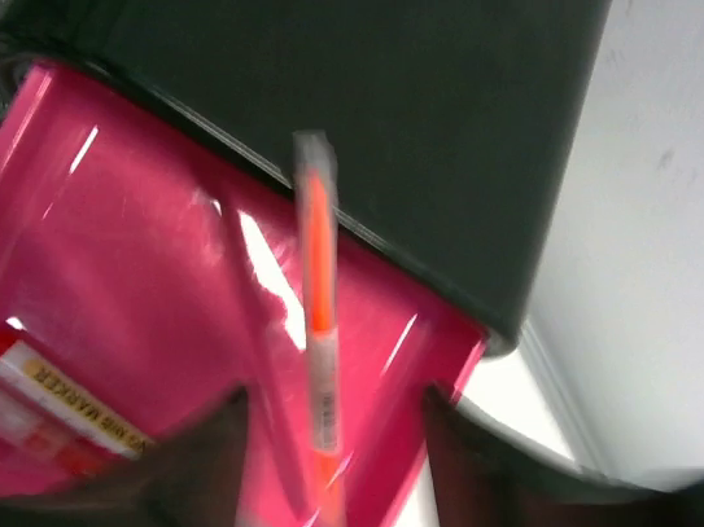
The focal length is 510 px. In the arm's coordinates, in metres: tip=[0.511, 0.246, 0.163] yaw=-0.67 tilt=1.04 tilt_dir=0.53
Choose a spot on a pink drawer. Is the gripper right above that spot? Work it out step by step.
Pink drawer: pixel (114, 295)
Spot straight below the gripper: (333, 391)
Error right in the picture ≈ -0.053 m
Error up in the picture ≈ 0.031 m
Picture right, in the arm's axes = (cos(yaw), sin(yaw)) = (cos(-0.67), sin(-0.67)) = (0.784, -0.621)
Picture up, in the arm's axes = (-sin(yaw), cos(yaw)) = (0.621, 0.784)
Move = error right × picture right + error up × picture up = -0.053 × (0.784, -0.621) + 0.031 × (0.621, 0.784) = (-0.022, 0.057) m
New position = tip + move = (0.511, 0.246) + (-0.022, 0.057) = (0.489, 0.303) m
Length of the move = √((-0.022)² + 0.057²) = 0.061 m
Lined up (within 0.02 m)? 0.061 ≥ 0.02, so no
